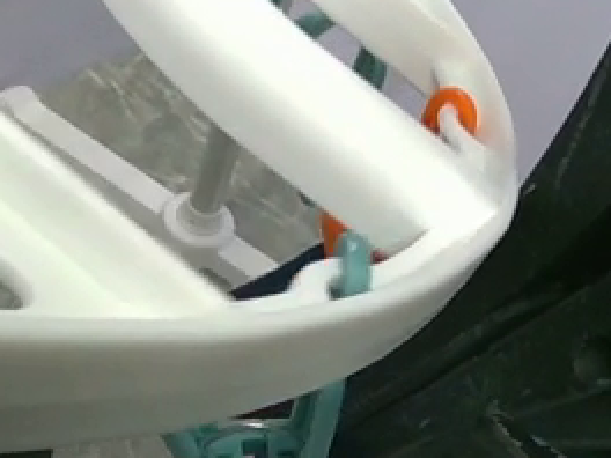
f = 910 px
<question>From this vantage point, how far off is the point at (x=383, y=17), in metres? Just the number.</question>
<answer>0.196</answer>
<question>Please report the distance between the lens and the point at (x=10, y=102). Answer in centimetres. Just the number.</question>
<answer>71.2</answer>
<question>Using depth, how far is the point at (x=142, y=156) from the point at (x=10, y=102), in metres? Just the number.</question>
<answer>0.112</answer>
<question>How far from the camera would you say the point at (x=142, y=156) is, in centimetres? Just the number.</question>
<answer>75.9</answer>
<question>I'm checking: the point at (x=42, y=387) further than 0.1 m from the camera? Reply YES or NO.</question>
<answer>NO</answer>
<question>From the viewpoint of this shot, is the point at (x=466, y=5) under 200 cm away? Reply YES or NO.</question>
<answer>YES</answer>
